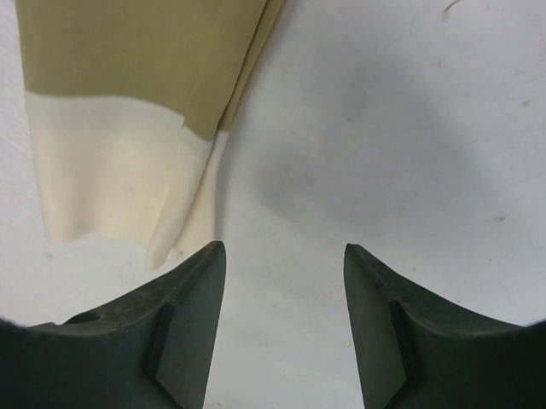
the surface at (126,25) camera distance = 5.1 inches
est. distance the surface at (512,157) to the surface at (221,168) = 5.2 inches
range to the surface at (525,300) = 8.8 inches
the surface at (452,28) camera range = 5.1 inches
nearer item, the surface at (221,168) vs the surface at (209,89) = the surface at (209,89)
